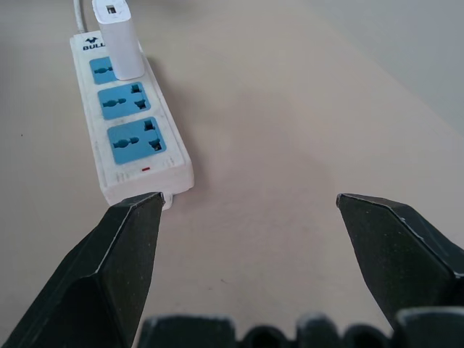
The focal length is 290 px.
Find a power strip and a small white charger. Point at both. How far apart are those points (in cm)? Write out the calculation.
Power strip: pixel (141, 156), depth ≈ 17.8 cm
Small white charger: pixel (113, 16), depth ≈ 18.5 cm
Difference across the image ≈ 9.4 cm
Depth difference = 18.5 - 17.8 = 0.7 cm
Total distance = √(difference across the image² + depth difference²) = √(9.4² + 0.7²) = 9.4 cm
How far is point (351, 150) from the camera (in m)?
0.23
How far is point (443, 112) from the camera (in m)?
0.27
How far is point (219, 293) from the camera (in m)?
0.16
